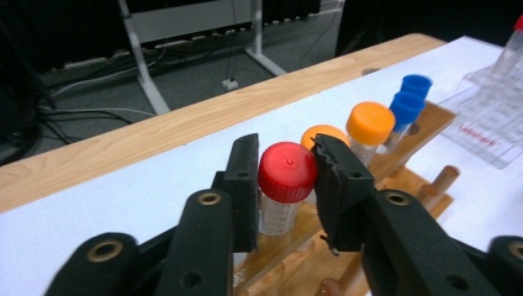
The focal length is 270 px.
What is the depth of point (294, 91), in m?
0.419
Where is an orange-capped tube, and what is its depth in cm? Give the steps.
Position in the image: (371, 121)
Opposite edges: (349, 118), (382, 141)
Size in the image = √((382 − 349)² + (141 − 118)²) = 40 px
Real size ≈ 1.9 cm
Depth = focal length × real size / size in the image = 270 × 1.9 / 40 = 12.8 cm
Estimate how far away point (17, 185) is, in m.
0.277
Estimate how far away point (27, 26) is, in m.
1.524
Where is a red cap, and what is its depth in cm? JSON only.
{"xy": [288, 172], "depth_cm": 8.5}
